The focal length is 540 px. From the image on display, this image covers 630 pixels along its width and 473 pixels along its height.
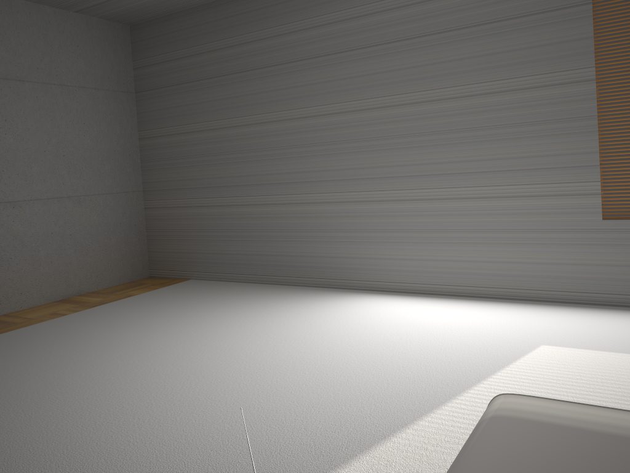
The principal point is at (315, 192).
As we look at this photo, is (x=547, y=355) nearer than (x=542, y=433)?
No

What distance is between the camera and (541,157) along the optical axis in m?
4.36

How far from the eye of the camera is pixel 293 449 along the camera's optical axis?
92.3 inches

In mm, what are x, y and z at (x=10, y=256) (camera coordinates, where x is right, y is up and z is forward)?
(-3017, -629, 5383)

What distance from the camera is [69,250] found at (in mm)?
5931

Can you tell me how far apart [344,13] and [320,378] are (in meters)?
3.47

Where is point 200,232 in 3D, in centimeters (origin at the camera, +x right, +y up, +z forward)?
(-134, -46, 636)

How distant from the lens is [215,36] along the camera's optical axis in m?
6.04

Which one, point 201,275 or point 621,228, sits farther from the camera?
point 201,275

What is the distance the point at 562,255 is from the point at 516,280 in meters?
0.42

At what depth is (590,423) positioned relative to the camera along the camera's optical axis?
1.34 meters

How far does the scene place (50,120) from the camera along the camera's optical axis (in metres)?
5.80

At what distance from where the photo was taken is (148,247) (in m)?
6.84

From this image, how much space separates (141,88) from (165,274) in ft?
7.56

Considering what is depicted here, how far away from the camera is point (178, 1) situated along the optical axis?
5968mm

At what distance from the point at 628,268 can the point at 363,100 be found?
260 centimetres

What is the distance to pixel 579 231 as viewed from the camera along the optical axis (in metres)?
4.25

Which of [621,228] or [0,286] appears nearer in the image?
[621,228]

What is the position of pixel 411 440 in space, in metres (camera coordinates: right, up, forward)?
(0.42, -1.07, 2.35)

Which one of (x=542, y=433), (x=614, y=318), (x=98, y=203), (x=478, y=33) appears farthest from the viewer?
(x=98, y=203)

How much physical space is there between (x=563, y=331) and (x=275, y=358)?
1946 mm

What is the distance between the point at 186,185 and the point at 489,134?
11.6 ft

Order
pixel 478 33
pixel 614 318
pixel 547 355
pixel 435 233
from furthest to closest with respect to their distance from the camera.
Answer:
pixel 435 233 > pixel 478 33 > pixel 614 318 > pixel 547 355
